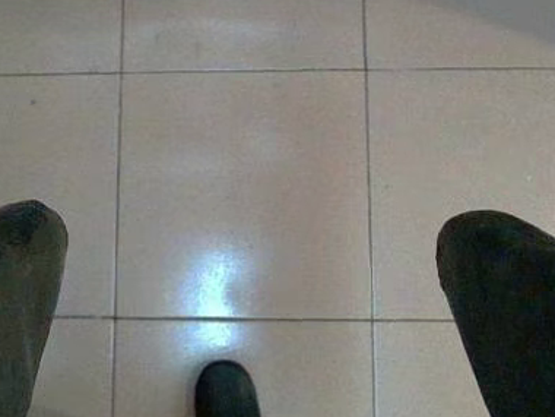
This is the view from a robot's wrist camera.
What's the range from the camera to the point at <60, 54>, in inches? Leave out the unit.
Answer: 27.8
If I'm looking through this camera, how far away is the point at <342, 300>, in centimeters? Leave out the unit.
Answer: 67.7
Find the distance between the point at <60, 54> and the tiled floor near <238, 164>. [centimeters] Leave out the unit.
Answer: 26.4
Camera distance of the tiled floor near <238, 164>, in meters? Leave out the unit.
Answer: 0.697
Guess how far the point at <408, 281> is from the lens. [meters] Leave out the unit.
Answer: 0.685
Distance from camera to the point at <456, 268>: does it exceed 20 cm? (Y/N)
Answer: N
